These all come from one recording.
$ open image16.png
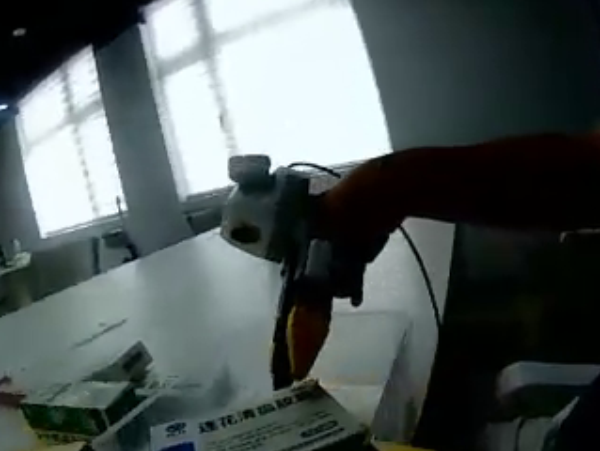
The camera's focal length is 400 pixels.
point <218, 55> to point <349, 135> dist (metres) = 1.14
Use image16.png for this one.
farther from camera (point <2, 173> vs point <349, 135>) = point <2, 173>
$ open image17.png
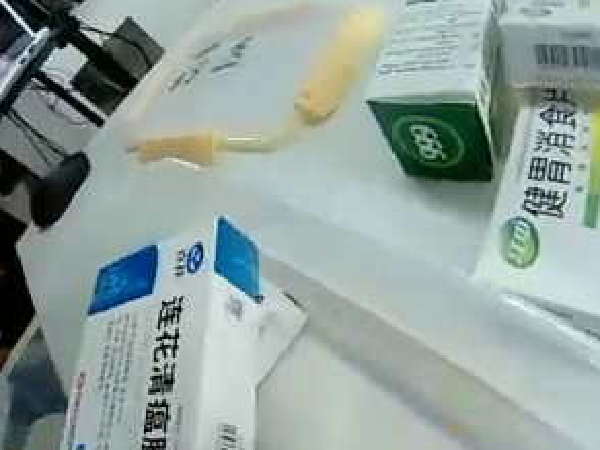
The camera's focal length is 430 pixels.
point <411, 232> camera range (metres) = 0.19
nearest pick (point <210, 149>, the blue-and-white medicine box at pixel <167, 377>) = blue-and-white medicine box at pixel <167, 377>
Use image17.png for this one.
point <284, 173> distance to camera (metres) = 0.26
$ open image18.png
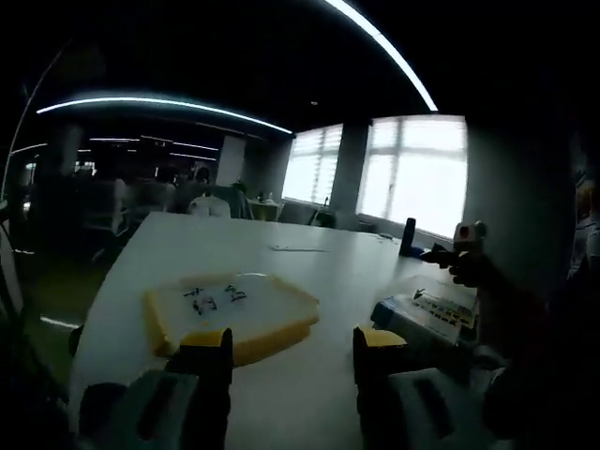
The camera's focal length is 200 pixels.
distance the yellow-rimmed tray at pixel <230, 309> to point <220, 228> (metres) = 0.61
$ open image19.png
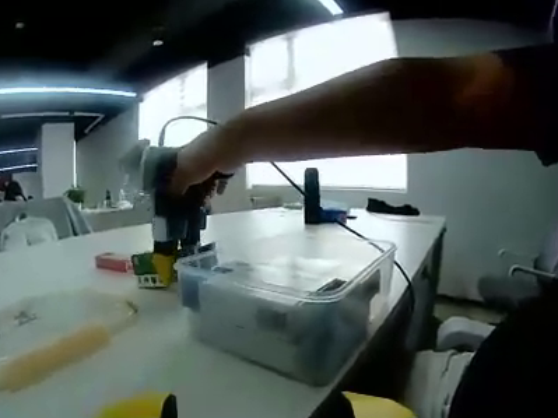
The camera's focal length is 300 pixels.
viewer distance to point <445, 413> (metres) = 0.21
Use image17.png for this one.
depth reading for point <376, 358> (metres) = 0.17
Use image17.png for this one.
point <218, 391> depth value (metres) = 0.13
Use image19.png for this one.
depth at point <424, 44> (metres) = 2.14
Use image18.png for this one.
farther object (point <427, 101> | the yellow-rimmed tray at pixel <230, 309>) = point <427, 101>
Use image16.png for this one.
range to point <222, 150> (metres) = 2.90
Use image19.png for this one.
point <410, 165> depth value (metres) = 2.34
